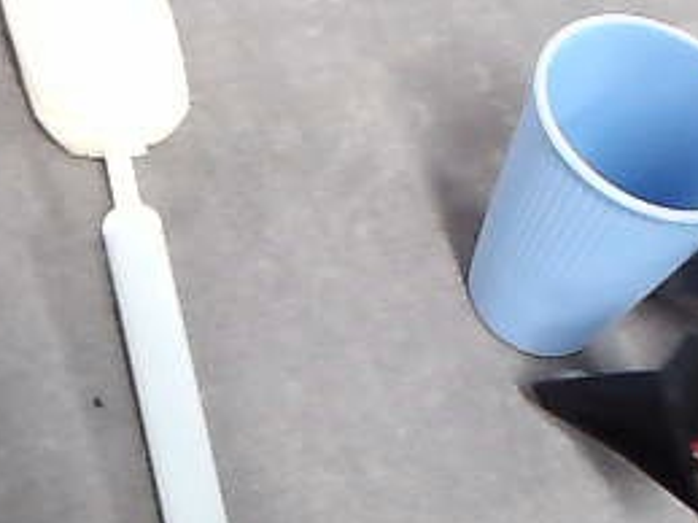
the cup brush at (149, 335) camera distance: 39.8 cm
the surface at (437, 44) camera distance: 54.2 cm
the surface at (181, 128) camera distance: 48.1 cm
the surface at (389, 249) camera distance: 47.4 cm
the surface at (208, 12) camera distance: 51.7 cm
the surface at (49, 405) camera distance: 40.1 cm
